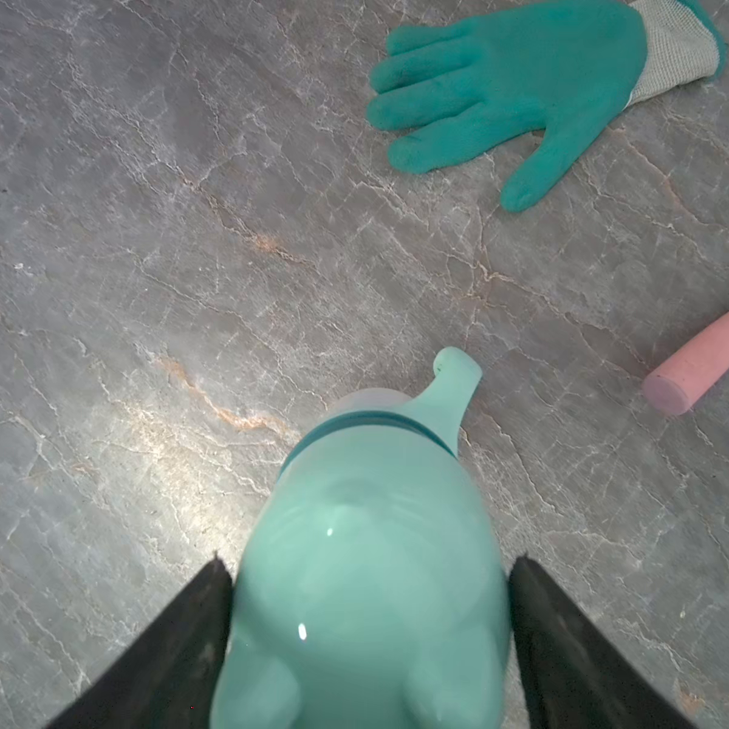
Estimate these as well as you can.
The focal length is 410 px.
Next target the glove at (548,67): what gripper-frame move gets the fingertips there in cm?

right 11.4, up 12.5 and forward 25.1

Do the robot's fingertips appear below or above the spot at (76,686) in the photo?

above

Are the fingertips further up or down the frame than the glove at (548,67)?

down

